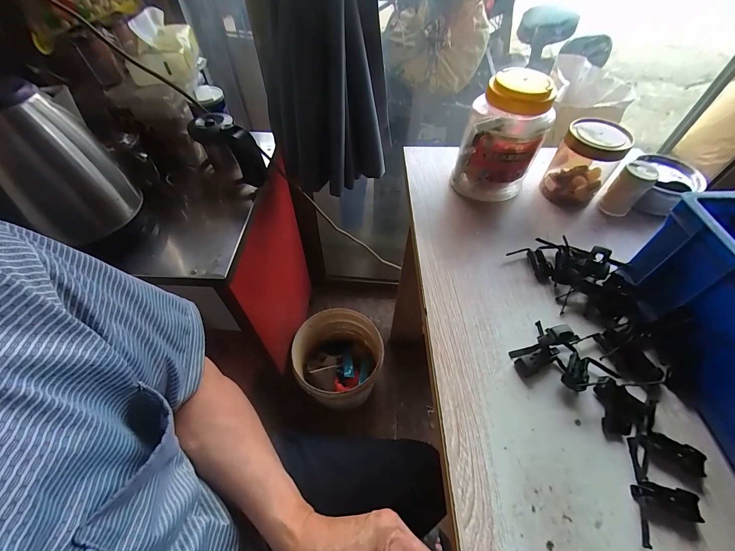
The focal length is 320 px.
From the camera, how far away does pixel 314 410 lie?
1017mm

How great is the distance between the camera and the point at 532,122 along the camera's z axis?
0.44 metres

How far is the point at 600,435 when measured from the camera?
315mm

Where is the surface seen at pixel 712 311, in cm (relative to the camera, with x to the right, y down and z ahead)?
(34.2, 3.6, 31.5)

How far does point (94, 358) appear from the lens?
212 mm

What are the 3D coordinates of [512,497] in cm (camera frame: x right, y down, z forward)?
(13.0, 20.0, 28.5)

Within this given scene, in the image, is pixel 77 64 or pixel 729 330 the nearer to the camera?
pixel 729 330

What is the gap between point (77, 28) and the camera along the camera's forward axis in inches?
18.58

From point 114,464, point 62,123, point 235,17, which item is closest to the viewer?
point 114,464

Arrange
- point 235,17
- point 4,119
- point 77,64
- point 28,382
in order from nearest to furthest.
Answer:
point 28,382, point 4,119, point 77,64, point 235,17

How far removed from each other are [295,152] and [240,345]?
1.663 ft

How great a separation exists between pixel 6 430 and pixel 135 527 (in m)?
0.11

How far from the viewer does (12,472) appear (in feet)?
0.51

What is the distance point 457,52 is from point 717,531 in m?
1.11

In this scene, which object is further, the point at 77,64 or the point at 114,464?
the point at 77,64

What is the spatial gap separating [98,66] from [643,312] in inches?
32.66

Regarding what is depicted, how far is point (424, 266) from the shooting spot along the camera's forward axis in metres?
0.44

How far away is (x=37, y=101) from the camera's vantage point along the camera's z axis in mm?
379

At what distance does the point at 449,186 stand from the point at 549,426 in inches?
15.17

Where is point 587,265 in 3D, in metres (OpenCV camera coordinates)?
(0.291, -0.013, 0.420)

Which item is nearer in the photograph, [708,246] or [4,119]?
[708,246]

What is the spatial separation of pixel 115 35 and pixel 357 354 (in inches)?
37.61

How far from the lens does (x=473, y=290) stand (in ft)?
1.39
